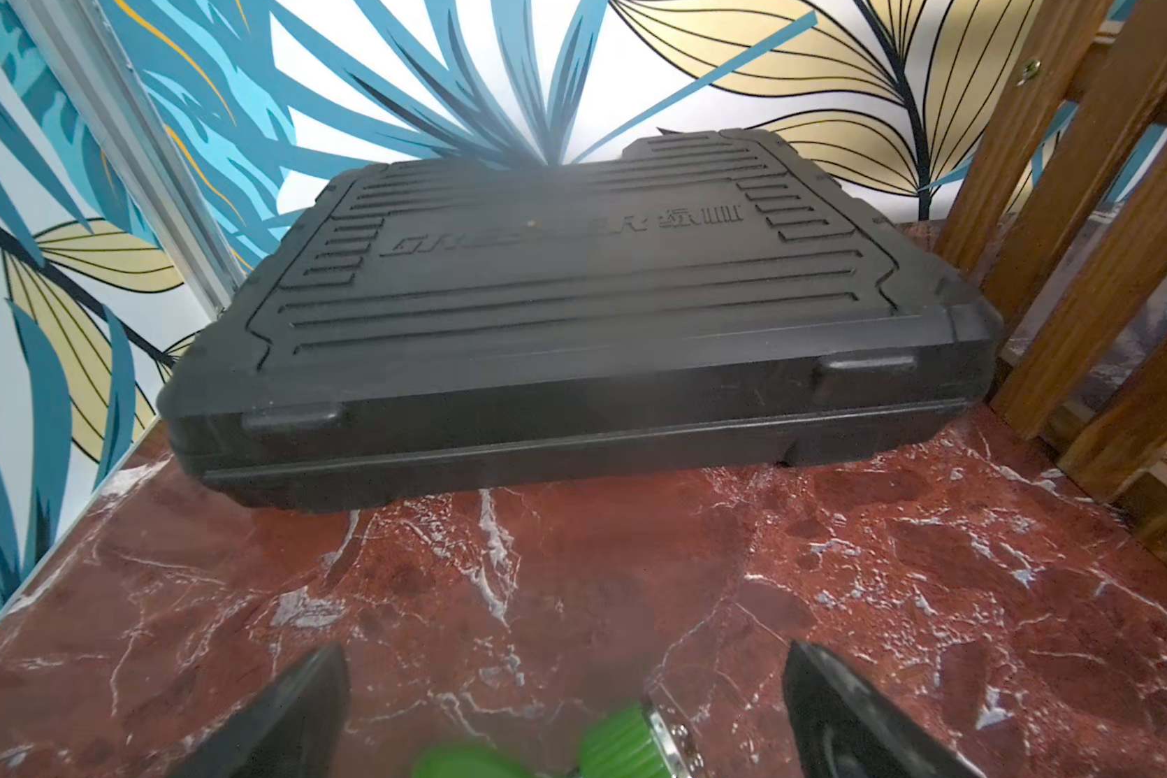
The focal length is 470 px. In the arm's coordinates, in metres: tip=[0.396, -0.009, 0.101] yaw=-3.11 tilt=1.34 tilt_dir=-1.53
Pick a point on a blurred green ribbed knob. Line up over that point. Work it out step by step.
Blurred green ribbed knob: pixel (619, 750)
Where the gripper would land: (573, 757)
Error right in the image ≈ 0.012 m
Error up in the image ≈ 0.001 m
Image right, in the arm's axes = (cos(yaw), sin(yaw)) = (cos(-3.11), sin(-3.11)) = (-1.000, -0.032)
Image up, in the arm's axes = (-sin(yaw), cos(yaw)) = (0.032, -1.000)
Move = error right * image right + error up * image up = 0.012 * (-1.000, -0.032) + 0.001 * (0.032, -1.000) = (-0.012, -0.001) m
New position = tip + move = (0.396, -0.009) + (-0.012, -0.001) = (0.384, -0.010) m
Length of the move = sqrt((-0.012)^2 + (-0.001)^2) = 0.012 m
Lined up before the move (within 0.02 m)? 0.012 < 0.02, so yes
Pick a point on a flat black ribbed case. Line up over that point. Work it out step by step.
Flat black ribbed case: pixel (546, 307)
Where the gripper would land: (573, 757)
Error right in the image ≈ -0.009 m
Error up in the image ≈ 0.151 m
Image right, in the arm's axes = (cos(yaw), sin(yaw)) = (cos(-3.11), sin(-3.11)) = (-1.000, -0.032)
Image up, in the arm's axes = (-sin(yaw), cos(yaw)) = (0.032, -1.000)
Move = error right * image right + error up * image up = -0.009 * (-1.000, -0.032) + 0.151 * (0.032, -1.000) = (0.014, -0.151) m
New position = tip + move = (0.396, -0.009) + (0.014, -0.151) = (0.410, -0.160) m
Length of the move = sqrt(0.014^2 + (-0.151)^2) = 0.152 m
Lined up before the move (within 0.02 m)? 0.152 >= 0.02, so no
